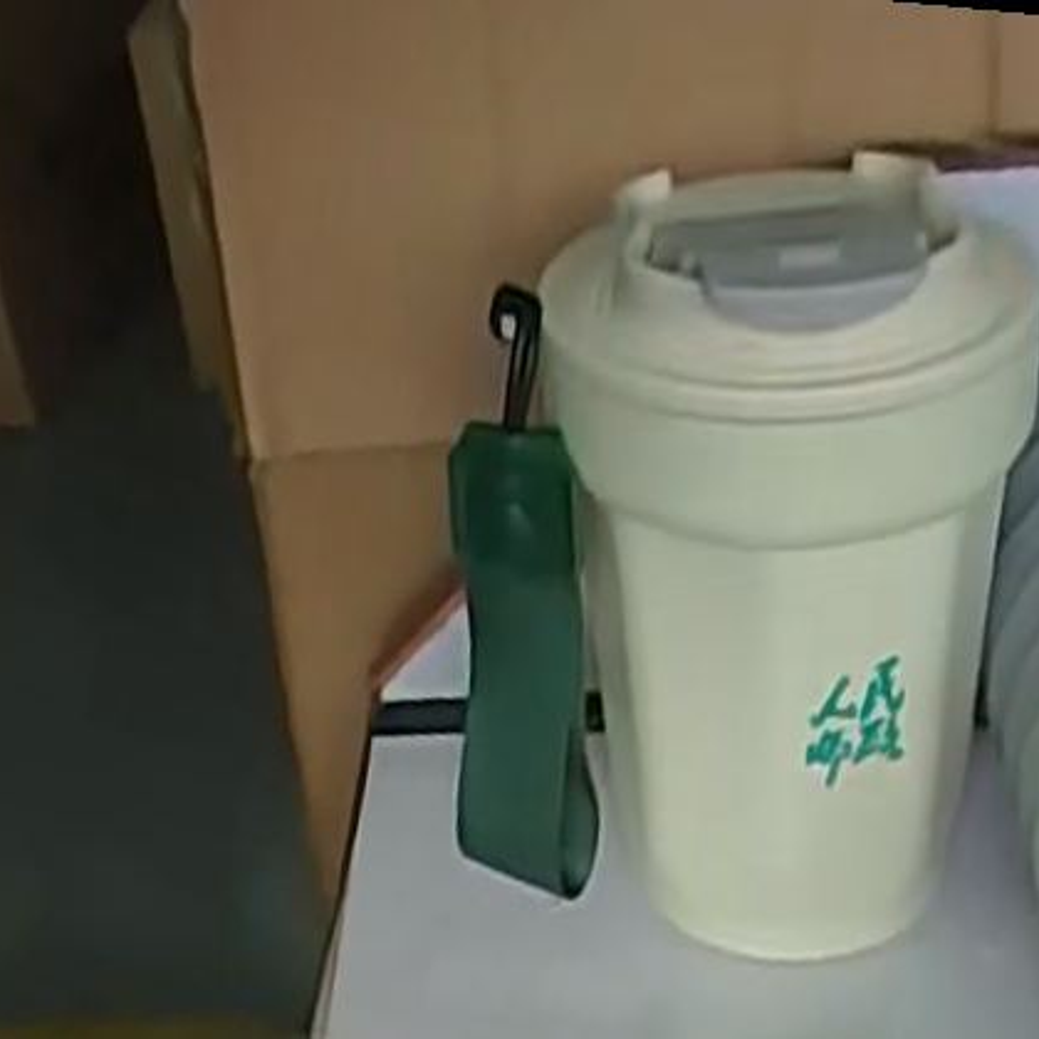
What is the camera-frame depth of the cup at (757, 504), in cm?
36.0
